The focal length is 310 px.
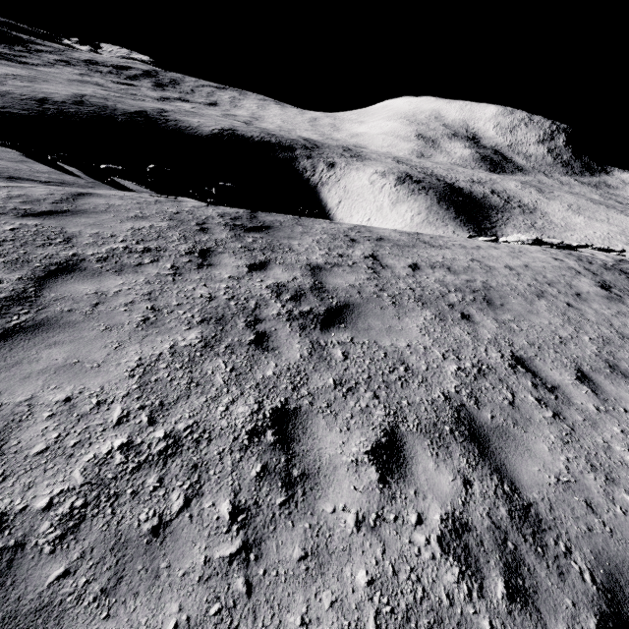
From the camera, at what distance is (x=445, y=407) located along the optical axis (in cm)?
376

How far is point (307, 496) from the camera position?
2516 millimetres

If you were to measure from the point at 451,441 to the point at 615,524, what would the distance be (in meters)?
1.52

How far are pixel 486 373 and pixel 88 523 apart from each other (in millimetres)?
4717

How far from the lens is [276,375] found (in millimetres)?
3602

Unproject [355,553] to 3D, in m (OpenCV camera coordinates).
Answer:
(0.29, 1.71, 2.25)

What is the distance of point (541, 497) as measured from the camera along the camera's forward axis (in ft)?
9.76

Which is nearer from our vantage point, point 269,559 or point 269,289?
point 269,559

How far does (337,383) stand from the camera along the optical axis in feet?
12.2

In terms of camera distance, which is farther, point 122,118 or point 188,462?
point 122,118

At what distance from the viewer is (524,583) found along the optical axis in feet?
7.61

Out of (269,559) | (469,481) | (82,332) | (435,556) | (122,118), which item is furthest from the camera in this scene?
(122,118)

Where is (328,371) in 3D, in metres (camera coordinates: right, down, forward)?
(0.18, 0.69, 3.87)

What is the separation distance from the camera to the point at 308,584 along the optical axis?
2.04m

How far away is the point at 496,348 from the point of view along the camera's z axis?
17.3 feet

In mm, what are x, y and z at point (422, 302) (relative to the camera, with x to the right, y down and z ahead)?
(2124, -242, 6207)

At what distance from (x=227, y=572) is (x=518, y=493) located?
265 centimetres

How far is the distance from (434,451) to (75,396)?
3442 millimetres

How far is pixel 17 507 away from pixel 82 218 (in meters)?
5.79

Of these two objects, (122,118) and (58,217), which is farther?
(122,118)

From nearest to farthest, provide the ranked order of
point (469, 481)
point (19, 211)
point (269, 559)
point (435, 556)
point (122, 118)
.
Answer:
point (269, 559) → point (435, 556) → point (469, 481) → point (19, 211) → point (122, 118)

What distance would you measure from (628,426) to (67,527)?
620cm

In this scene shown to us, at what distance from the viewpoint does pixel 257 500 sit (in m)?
2.41
